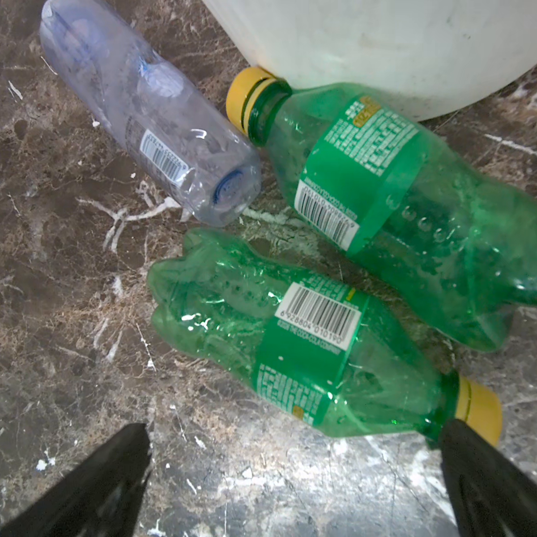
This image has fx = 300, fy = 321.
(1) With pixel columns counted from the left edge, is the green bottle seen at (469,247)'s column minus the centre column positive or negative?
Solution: Positive.
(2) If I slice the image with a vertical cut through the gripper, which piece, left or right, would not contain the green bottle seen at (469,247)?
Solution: Left.
